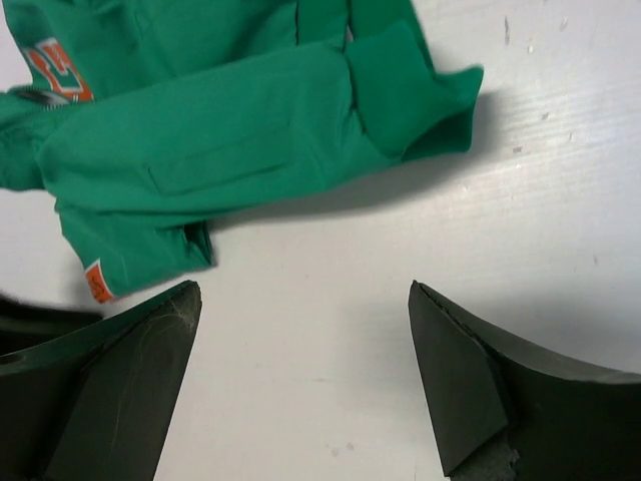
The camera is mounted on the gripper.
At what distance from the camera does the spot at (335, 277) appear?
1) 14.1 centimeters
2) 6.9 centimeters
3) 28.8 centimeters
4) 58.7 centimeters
3
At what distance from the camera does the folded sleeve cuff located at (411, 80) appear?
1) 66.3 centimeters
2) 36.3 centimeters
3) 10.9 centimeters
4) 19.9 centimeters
4
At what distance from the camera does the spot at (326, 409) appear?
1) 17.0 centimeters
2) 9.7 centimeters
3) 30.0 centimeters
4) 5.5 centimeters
3
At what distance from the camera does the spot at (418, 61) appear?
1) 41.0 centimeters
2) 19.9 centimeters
2
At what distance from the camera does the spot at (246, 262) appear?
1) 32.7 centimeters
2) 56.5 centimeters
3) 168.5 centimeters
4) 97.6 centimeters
1
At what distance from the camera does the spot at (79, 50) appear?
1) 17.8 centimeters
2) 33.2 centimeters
2
